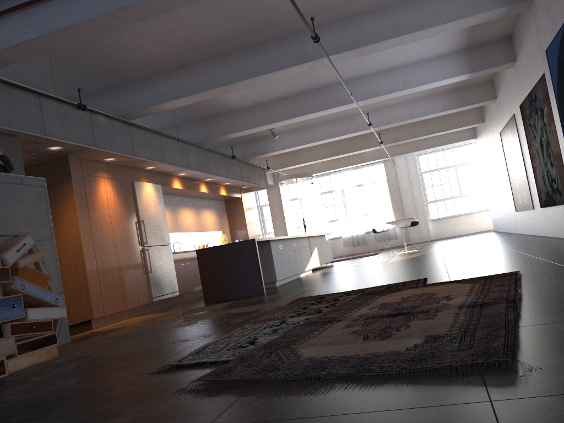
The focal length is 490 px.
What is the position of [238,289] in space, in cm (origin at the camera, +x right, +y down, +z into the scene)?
(-112, 118, 845)

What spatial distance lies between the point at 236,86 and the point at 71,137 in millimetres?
2667

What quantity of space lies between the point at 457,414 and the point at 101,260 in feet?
23.8

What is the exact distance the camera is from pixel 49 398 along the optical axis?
10.1ft

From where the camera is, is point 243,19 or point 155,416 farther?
point 243,19

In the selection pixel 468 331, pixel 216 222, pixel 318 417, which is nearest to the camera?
pixel 318 417

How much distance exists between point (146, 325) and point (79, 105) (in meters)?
3.35

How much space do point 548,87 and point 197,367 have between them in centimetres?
628

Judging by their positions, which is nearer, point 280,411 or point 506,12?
point 280,411

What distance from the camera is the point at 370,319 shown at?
144 inches

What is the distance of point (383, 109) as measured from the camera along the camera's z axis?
1303 cm

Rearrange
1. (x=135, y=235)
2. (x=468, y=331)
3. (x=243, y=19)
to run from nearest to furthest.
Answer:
(x=468, y=331)
(x=243, y=19)
(x=135, y=235)

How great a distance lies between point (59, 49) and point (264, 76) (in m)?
2.96

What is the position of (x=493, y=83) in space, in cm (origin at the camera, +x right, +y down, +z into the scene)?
(481, -349, 1233)

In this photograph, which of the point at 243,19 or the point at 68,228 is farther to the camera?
the point at 68,228

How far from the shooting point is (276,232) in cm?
1970

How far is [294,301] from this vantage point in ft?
19.8

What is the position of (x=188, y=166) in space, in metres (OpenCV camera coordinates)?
(-2.43, -1.18, 10.32)

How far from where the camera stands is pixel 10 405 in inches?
121

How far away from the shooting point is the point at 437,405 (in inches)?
69.3

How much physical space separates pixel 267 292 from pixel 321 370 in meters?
6.12

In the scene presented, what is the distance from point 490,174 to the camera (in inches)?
635

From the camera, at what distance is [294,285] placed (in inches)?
353
